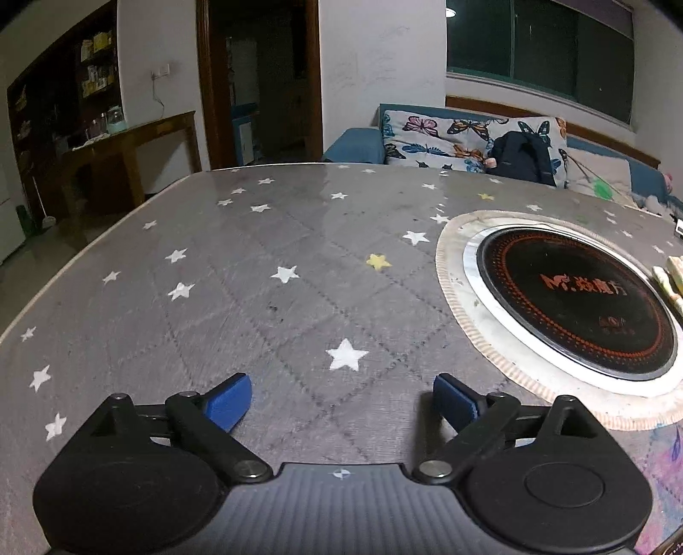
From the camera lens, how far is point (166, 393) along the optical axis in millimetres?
146

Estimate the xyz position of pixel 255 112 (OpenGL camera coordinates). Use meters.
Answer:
(-0.924, 1.924, -2.735)

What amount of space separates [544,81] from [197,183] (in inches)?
107.03

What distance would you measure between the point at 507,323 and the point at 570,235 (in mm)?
227

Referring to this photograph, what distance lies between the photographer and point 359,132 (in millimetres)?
1449

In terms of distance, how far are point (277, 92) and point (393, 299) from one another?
12.613 feet

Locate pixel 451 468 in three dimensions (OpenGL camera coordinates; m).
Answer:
(0.023, -0.036, -0.059)

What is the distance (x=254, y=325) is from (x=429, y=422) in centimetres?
11.7

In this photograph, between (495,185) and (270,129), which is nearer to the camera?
(495,185)

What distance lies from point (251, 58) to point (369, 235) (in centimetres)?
397.0

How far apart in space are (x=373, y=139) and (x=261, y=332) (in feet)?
4.478

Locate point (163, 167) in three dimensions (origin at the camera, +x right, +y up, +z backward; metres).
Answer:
(-1.359, 0.994, -1.926)

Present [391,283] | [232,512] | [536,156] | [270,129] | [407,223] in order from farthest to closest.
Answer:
[270,129] → [536,156] → [407,223] → [391,283] → [232,512]

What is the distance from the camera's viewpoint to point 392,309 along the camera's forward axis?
0.204m

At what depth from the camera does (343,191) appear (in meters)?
0.385

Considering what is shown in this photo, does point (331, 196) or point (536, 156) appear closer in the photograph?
point (331, 196)

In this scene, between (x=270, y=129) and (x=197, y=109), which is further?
(x=270, y=129)

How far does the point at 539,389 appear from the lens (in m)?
0.148

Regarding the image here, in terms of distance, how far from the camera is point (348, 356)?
0.559 feet

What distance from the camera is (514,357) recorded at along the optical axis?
0.557 feet

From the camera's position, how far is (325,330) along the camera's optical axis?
0.187m

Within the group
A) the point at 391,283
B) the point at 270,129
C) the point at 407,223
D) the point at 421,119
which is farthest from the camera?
the point at 270,129

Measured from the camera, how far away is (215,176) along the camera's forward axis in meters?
0.486
